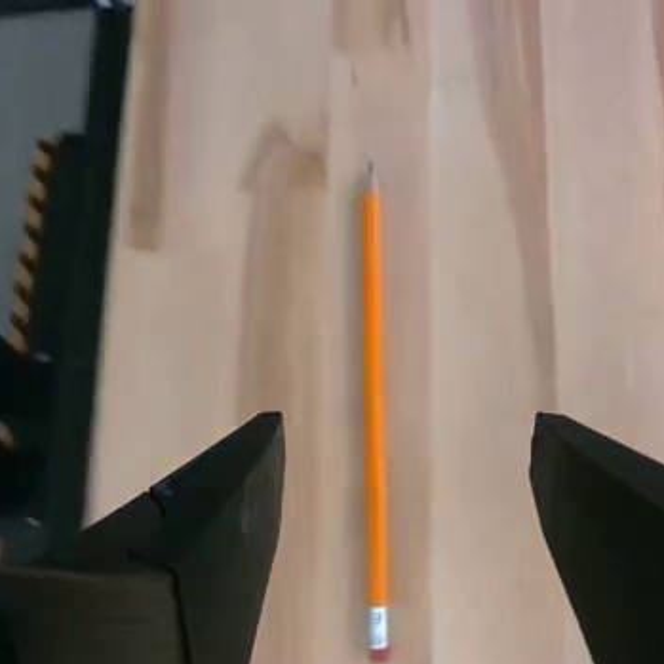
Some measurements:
Question: After img = np.flipud(img), which side of the orange pencil at [373, 408] is the black frame rail at [103, 229] on, left or right?
Answer: left

Question: Would a small leftward step of the gripper, as seen by the wrist camera, shrink its side-to-side gap to the black frame rail at [103, 229]?
Answer: yes

Question: Sorting the black frame rail at [103, 229] and the orange pencil at [373, 408] by pixel row counted from the top, smallest first, which ends up first in the list: the black frame rail at [103, 229] or the orange pencil at [373, 408]?
Answer: the black frame rail

Question: Printing this photo line by line beginning at the top, would the black frame rail at [103, 229] start printing earlier than the orange pencil at [373, 408]?
Answer: yes

